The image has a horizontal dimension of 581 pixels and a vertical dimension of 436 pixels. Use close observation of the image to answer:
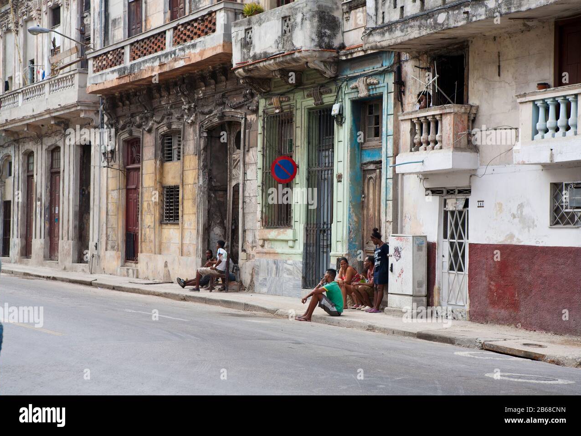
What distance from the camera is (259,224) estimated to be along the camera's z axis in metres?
20.4

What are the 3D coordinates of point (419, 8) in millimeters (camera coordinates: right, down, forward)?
(2397, -3897, 14752)

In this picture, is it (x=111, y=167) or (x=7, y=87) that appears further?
(x=7, y=87)

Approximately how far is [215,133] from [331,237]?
628cm

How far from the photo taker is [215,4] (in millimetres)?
20443

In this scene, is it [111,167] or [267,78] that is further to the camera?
[111,167]

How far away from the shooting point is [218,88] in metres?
21.9

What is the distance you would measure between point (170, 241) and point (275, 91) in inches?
257

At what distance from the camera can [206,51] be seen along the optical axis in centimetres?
2066

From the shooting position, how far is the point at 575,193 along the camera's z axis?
41.3ft

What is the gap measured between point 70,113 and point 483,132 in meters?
18.5

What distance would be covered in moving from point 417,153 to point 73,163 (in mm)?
17951

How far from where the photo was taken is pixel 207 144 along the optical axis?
22.5 m

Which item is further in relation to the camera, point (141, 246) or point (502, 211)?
point (141, 246)

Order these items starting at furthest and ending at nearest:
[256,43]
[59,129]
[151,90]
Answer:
[59,129]
[151,90]
[256,43]

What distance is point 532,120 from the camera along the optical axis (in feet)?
42.1

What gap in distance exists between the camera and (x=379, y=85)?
55.1 ft

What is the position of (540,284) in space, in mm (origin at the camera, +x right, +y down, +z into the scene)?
(4178, 1107, 13200)

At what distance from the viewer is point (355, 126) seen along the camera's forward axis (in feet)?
57.9

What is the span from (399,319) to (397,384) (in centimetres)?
671

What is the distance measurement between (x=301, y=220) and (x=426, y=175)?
4.49m

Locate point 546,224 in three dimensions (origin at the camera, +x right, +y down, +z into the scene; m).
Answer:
(4.26, 0.10, 13.18)

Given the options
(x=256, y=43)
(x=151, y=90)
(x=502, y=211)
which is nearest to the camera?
(x=502, y=211)
